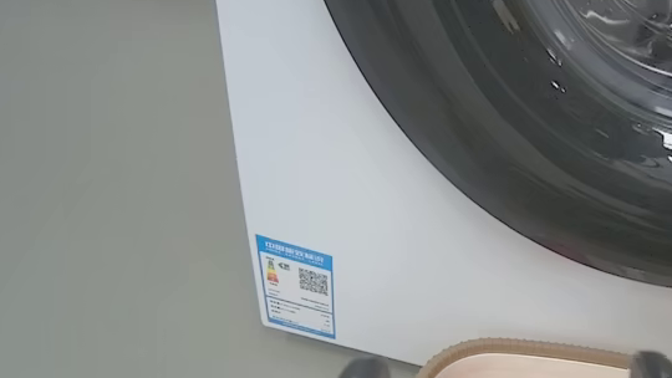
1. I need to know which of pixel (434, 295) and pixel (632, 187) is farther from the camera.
pixel (434, 295)
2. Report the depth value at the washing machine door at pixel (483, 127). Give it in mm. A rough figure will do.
360 millimetres
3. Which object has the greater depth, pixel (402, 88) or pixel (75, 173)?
pixel (75, 173)
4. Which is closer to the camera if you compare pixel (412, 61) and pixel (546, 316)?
pixel (412, 61)
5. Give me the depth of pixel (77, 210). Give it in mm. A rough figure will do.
787 millimetres
